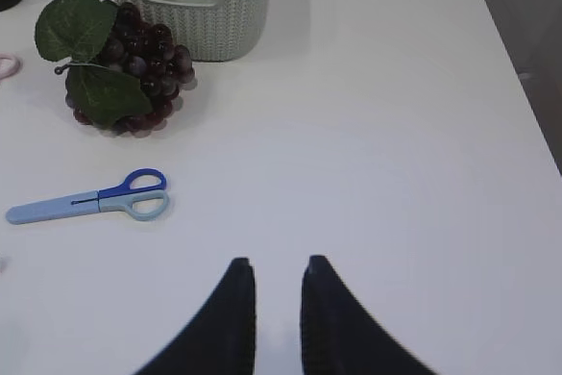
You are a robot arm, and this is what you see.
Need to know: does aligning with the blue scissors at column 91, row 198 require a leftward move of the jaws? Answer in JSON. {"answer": true}
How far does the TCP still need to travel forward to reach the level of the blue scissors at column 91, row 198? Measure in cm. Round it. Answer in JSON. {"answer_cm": 25}
